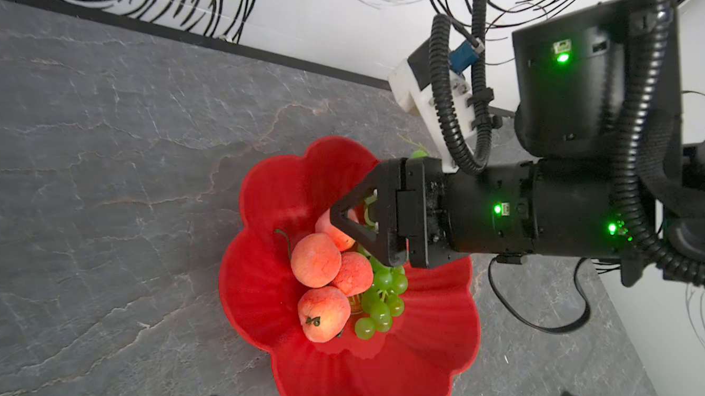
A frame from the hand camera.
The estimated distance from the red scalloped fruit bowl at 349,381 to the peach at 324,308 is 6.2 cm.
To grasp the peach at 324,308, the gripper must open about 4.1 cm.
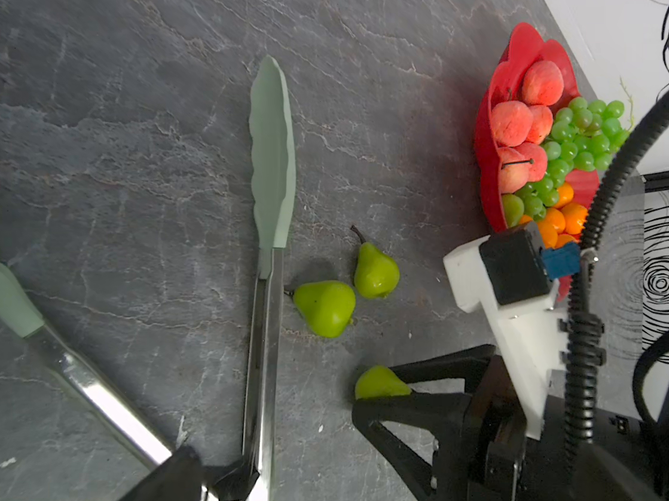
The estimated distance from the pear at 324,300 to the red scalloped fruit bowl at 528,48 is 32.0 cm.
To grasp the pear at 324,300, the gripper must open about 3.0 cm.
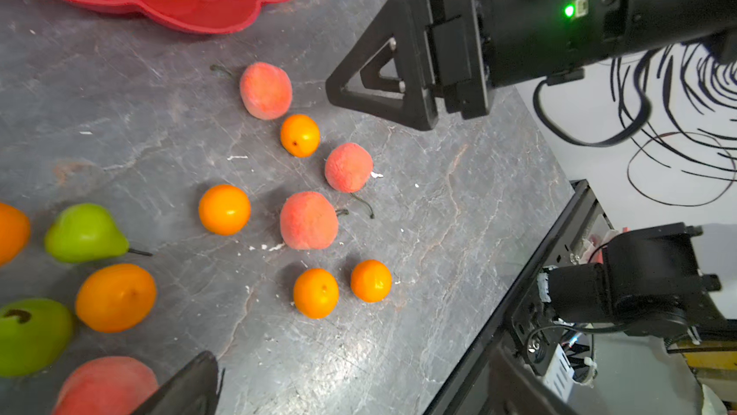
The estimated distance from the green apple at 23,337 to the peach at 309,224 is 14.3 cm.
